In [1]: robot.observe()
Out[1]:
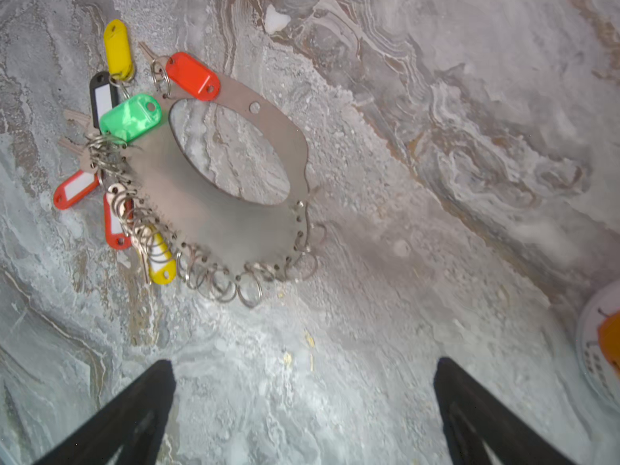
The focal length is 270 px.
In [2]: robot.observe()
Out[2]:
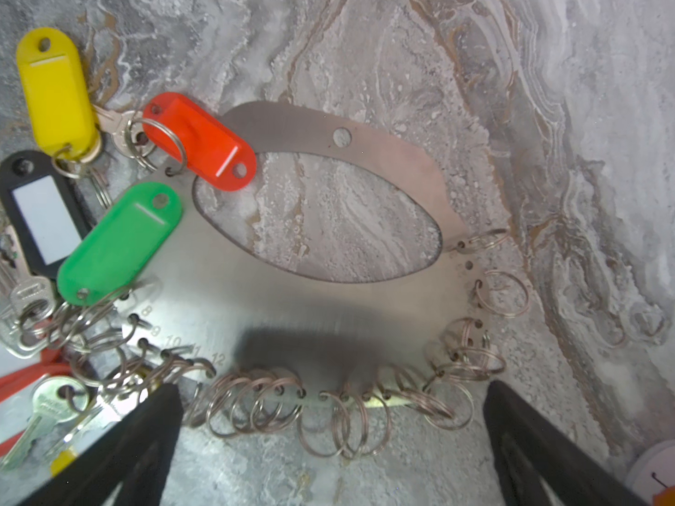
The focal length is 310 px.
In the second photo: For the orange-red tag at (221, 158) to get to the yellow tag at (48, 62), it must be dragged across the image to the left.
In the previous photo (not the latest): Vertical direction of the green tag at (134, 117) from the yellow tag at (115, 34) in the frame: down
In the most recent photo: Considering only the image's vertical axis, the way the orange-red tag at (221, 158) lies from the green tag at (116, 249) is up.
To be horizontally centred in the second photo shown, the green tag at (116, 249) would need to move right.
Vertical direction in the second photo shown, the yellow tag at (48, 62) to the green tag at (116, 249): down.
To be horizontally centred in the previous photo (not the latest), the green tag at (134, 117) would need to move right.
